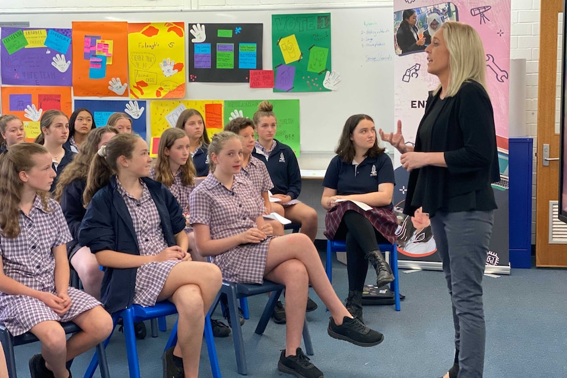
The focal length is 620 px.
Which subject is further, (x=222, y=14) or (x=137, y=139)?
(x=222, y=14)

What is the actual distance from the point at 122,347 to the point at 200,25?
9.62 ft

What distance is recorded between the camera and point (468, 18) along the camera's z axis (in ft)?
13.8

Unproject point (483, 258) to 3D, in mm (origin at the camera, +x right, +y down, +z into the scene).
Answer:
(678, 237, 2094)

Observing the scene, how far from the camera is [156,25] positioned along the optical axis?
16.7ft

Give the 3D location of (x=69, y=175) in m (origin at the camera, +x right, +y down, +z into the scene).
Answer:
(-1.01, -0.07, 2.92)

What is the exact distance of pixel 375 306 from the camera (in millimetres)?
3654

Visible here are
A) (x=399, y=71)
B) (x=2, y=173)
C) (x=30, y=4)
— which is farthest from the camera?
(x=30, y=4)

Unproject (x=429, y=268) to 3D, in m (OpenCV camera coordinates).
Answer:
(1.06, 0.58, 4.46)

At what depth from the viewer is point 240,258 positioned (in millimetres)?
2693

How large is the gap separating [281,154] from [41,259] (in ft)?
6.81

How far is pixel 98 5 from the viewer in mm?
5164

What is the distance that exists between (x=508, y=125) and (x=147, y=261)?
2.85 metres

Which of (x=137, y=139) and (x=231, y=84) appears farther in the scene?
(x=231, y=84)

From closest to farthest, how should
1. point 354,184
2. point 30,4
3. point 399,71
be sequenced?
1. point 354,184
2. point 399,71
3. point 30,4

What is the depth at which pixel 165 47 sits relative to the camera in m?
5.08

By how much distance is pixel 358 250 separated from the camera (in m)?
3.44

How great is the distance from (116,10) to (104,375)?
3611mm

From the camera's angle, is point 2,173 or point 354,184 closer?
point 2,173

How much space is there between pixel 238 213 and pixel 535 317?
1.77 m

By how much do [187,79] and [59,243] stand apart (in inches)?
116

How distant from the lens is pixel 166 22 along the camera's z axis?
5.07 meters

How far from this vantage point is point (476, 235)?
81.4 inches
